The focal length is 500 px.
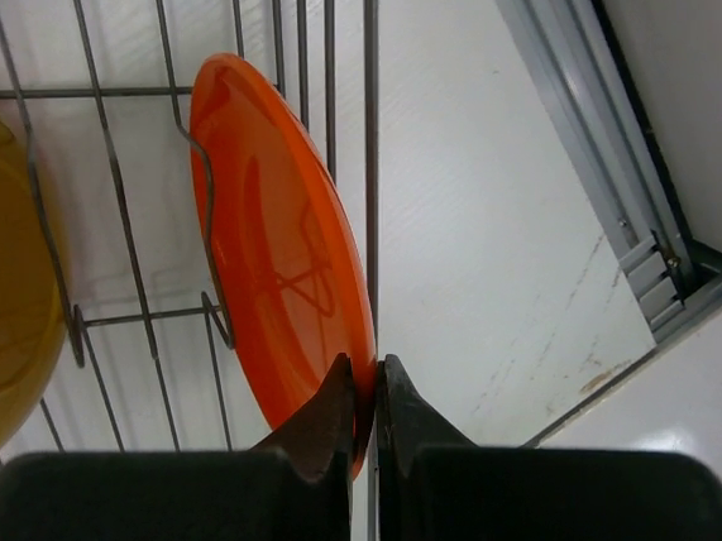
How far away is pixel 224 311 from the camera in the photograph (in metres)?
0.229

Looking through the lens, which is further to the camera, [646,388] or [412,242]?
[646,388]

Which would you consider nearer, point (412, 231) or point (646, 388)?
point (412, 231)

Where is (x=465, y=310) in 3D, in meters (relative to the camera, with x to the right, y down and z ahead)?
(0.070, 0.027, 0.329)

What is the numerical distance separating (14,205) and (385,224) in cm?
17.6

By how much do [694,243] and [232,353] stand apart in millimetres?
375

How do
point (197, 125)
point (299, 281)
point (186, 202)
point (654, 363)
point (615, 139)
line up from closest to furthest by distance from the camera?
1. point (299, 281)
2. point (197, 125)
3. point (186, 202)
4. point (615, 139)
5. point (654, 363)

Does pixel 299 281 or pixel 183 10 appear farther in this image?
pixel 183 10

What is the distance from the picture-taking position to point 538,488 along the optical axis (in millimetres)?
32

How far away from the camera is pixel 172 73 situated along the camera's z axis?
0.228m

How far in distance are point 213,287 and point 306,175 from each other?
0.169m

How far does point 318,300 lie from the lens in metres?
0.166

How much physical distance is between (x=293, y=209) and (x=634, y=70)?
11.49 inches

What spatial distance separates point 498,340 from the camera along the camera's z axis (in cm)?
34.7

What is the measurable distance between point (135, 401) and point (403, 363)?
0.552 ft

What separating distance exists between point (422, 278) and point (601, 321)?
6.07 inches

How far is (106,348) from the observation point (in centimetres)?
27.4

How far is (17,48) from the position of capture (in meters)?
0.211

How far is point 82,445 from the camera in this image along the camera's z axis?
0.974 ft

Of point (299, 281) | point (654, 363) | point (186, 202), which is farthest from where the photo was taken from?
point (654, 363)

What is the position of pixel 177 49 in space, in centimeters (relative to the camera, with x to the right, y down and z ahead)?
(-8.2, -9.9, 22.6)

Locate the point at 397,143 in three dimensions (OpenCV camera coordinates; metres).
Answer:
(0.020, -0.069, 0.271)

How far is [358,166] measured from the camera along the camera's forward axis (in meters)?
0.270
